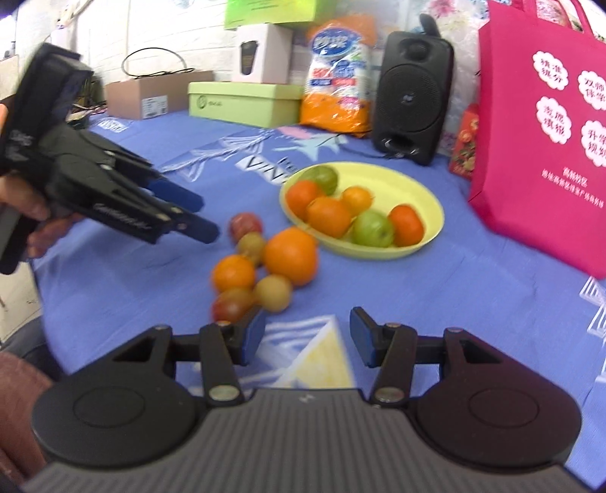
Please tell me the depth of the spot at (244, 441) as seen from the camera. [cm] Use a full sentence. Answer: From the viewpoint of this photo, the spot at (244, 441) is 4.2 cm away.
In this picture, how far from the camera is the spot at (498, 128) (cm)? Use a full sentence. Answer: In this image, the depth of the spot at (498, 128) is roughly 27.3 cm.
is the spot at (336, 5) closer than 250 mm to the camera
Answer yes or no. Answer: No.
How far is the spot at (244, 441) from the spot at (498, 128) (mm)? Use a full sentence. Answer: Going straight from the spot at (244, 441) to the spot at (498, 128) covers 390 mm.
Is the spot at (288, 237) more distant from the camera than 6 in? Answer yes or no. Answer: Yes.
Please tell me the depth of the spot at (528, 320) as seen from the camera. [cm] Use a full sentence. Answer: The depth of the spot at (528, 320) is 19.3 cm.
